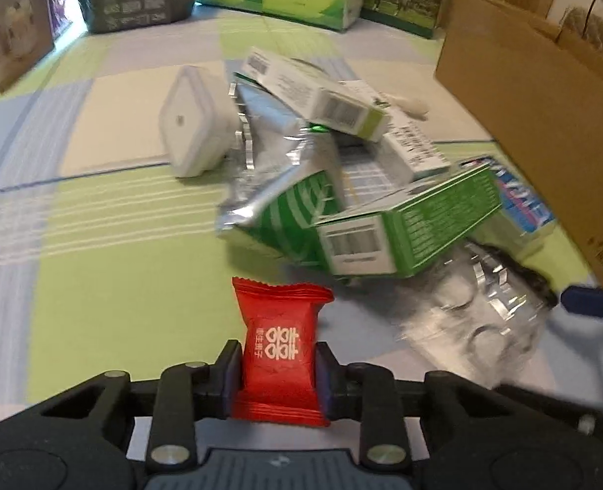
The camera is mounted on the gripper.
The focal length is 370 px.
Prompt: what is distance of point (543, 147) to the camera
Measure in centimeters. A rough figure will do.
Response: The depth is 28 cm.

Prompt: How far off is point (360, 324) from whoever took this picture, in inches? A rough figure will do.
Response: Depth: 8 in.

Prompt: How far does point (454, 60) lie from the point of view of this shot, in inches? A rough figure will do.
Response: 15 in or so.

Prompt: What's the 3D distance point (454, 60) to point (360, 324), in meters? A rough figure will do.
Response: Estimated: 0.35 m.

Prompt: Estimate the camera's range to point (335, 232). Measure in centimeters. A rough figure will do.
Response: Roughly 17 cm.

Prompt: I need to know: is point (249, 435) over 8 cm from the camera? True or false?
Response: true

